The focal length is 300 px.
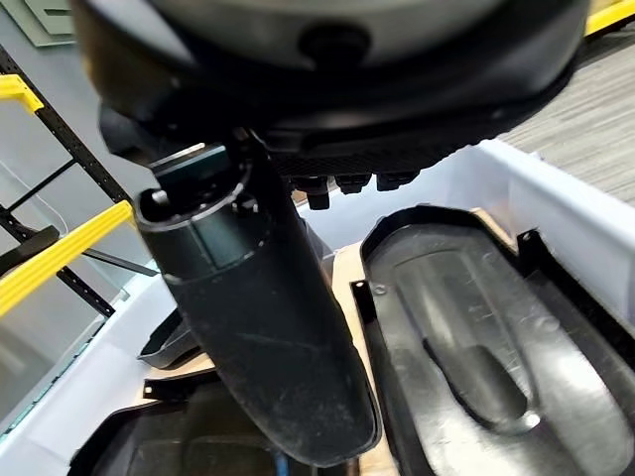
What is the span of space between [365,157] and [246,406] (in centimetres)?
6.4

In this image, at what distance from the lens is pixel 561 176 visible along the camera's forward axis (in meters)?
0.198

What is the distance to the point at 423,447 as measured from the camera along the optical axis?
0.151 m

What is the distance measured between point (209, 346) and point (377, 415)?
0.058 metres

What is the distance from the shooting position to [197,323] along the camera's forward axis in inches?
2.46

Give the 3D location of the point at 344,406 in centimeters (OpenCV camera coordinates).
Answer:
(0.7, 4.1, 7.8)

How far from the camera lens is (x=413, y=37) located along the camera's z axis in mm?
43

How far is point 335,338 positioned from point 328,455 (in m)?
0.037

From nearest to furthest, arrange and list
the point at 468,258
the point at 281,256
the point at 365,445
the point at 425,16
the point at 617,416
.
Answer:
the point at 425,16 < the point at 281,256 < the point at 365,445 < the point at 617,416 < the point at 468,258

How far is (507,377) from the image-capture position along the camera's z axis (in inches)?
6.22

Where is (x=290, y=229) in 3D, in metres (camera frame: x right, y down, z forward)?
(-0.006, -0.004, 0.066)

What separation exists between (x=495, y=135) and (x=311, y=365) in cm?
6.3

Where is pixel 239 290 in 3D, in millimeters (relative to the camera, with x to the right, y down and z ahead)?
(-15, 8, 60)

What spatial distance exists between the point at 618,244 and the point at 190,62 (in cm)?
19.0

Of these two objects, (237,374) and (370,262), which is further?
(370,262)

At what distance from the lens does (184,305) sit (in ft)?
0.200

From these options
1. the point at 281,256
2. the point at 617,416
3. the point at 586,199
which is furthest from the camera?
the point at 586,199

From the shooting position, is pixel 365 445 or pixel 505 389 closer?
pixel 365 445

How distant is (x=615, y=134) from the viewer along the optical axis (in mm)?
932

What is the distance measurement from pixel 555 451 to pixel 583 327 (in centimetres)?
6.7

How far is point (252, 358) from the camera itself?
0.067m

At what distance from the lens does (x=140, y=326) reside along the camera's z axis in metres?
0.429

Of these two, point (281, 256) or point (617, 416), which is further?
point (617, 416)
